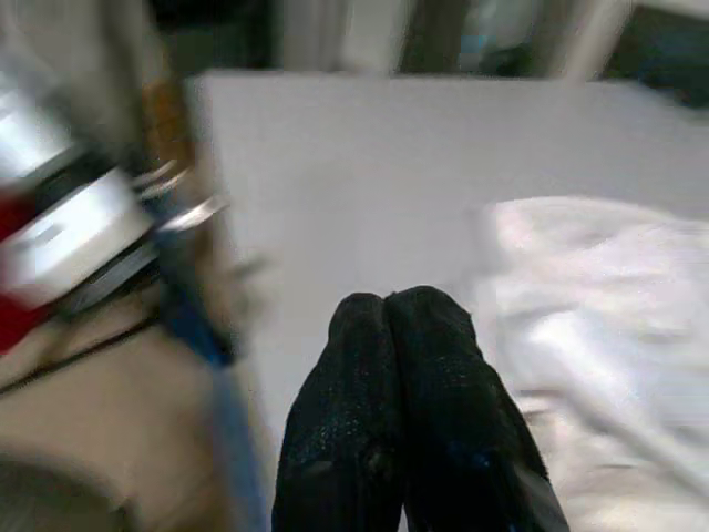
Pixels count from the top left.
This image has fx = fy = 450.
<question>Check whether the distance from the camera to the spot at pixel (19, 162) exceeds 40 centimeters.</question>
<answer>No.</answer>
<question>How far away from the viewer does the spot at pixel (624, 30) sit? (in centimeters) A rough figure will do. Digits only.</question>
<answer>91</answer>
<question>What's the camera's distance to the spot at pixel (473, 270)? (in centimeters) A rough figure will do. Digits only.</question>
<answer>35</answer>
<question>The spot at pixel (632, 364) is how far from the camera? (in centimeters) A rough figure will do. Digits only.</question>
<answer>21</answer>
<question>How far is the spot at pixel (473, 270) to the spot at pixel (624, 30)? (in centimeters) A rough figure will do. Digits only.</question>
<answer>87</answer>
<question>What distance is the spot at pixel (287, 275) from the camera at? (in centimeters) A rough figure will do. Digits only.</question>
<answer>32</answer>
